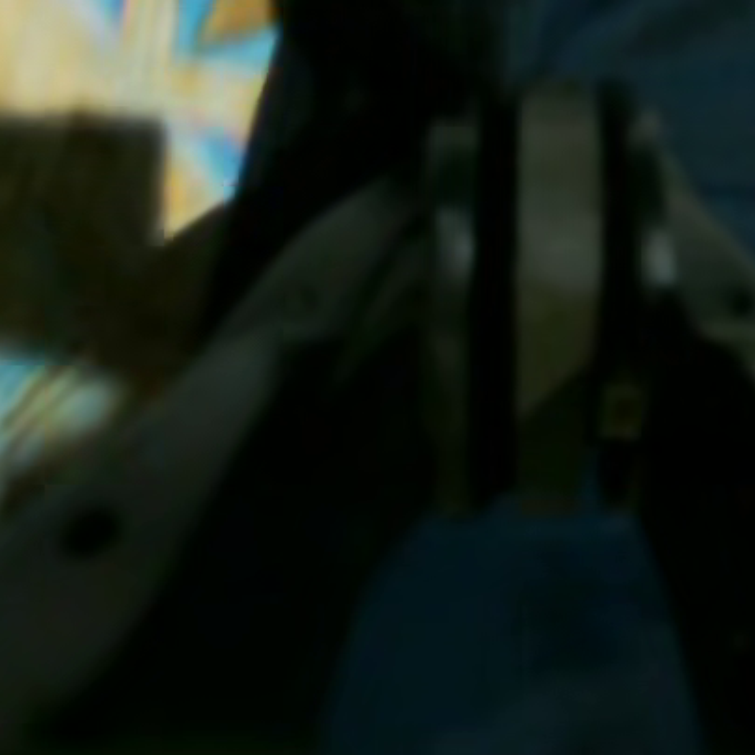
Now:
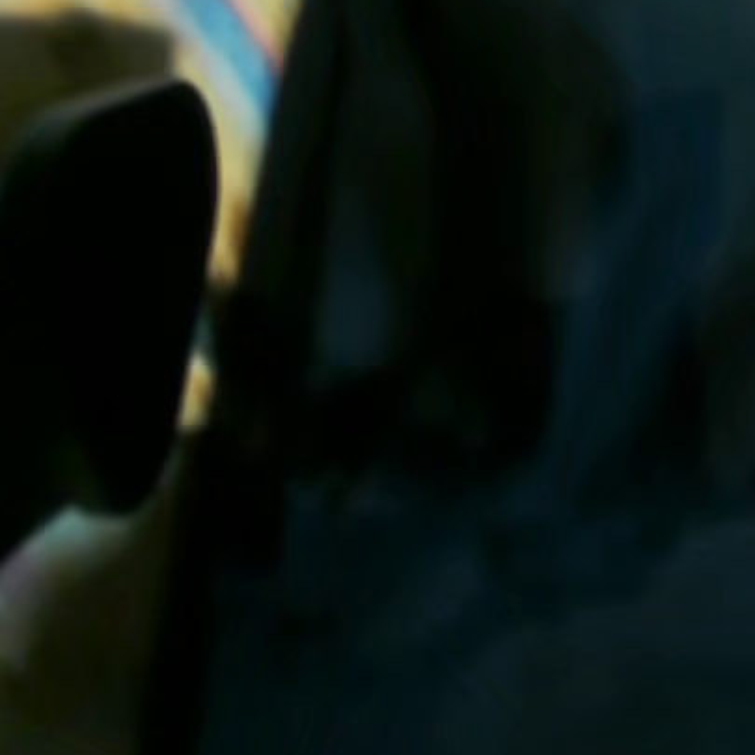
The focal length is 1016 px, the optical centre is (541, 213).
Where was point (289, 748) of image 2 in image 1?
hidden
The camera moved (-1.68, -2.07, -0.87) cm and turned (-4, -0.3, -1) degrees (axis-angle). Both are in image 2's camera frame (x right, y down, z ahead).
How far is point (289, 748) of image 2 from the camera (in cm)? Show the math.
Match in image 1: hidden, so can't triangulate
Depth by eye ~ 14.0 cm
